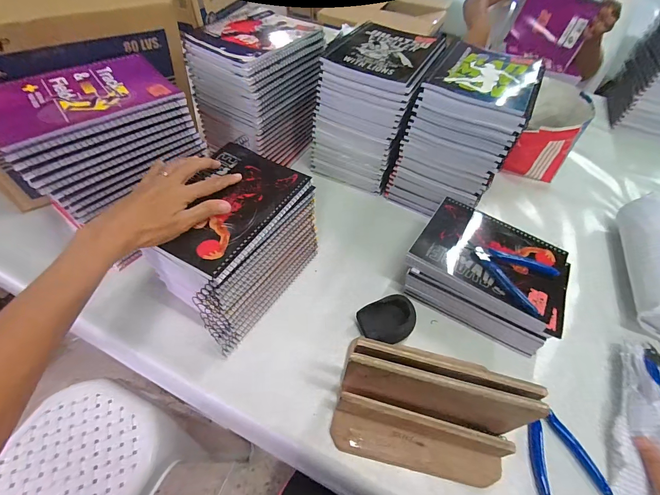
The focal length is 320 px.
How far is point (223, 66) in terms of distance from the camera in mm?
491

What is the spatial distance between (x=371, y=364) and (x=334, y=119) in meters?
0.423

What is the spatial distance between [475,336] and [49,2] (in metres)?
0.814

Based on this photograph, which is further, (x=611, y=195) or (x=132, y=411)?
(x=611, y=195)

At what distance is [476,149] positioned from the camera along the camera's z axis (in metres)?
0.495

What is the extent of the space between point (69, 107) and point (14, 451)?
0.584 metres

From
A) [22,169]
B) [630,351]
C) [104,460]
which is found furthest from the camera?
[104,460]

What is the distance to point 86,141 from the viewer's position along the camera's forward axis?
367mm

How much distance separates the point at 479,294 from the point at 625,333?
9.19 inches

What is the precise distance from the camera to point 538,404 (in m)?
0.308

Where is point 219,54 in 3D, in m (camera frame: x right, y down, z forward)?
(-0.168, -0.295, 0.488)

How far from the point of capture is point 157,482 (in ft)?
1.907

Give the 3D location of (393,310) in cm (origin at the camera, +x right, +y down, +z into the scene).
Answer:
(9.3, 9.2, 47.2)

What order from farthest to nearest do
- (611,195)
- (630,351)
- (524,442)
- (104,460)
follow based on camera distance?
(611,195), (104,460), (630,351), (524,442)

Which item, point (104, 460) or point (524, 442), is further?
point (104, 460)

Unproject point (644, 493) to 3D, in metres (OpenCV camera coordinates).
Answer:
(0.351, 0.274, 0.357)

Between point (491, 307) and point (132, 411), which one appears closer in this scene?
point (491, 307)

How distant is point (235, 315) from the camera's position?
41.3cm

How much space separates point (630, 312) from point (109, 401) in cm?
90.8

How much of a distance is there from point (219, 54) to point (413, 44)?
0.319 meters

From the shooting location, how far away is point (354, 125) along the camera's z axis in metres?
0.561

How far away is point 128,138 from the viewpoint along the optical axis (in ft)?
1.297

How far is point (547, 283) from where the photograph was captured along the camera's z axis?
44.5cm
